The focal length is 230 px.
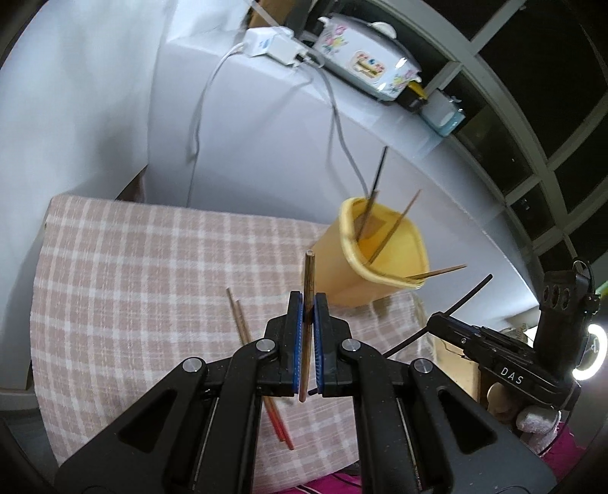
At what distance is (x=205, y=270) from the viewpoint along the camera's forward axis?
11.45 inches

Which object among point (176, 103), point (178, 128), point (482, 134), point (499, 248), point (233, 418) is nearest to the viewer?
point (233, 418)

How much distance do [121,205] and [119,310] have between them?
15.3cm

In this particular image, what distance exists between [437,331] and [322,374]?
15.8cm

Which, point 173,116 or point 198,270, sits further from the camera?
point 173,116

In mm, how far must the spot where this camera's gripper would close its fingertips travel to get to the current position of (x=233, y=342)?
184

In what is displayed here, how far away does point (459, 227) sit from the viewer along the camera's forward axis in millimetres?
426

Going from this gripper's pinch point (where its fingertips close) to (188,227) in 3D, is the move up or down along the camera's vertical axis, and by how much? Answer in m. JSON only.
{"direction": "up", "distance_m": 0.053}

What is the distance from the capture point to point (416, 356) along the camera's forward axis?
0.367 metres

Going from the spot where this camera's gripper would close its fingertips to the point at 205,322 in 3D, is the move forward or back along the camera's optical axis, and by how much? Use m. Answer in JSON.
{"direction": "forward", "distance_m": 0.128}

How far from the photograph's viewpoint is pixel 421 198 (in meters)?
0.397

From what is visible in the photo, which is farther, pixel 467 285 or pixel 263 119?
pixel 467 285

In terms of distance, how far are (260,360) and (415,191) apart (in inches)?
16.02

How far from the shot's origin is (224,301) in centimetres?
28.4

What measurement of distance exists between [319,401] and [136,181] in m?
0.631

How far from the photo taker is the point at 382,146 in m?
0.342

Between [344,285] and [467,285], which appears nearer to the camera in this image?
[344,285]

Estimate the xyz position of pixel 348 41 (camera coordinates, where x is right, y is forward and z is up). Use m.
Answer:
(0.092, 0.359, 0.424)

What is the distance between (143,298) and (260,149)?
31.0 centimetres

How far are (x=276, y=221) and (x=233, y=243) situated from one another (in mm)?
88

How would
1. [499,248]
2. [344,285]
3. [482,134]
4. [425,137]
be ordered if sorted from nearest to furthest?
1. [344,285]
2. [499,248]
3. [425,137]
4. [482,134]

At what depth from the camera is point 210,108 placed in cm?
34.0

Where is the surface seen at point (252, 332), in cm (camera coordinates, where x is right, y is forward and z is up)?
(-6.7, 28.1, -11.9)

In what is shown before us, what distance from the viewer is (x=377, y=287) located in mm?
273

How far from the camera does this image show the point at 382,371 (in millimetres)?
62

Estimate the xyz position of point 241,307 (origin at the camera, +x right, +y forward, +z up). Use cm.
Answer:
(-8.4, 29.2, -8.8)

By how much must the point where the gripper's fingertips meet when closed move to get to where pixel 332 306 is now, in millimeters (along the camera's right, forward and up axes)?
(44, 229, -70)
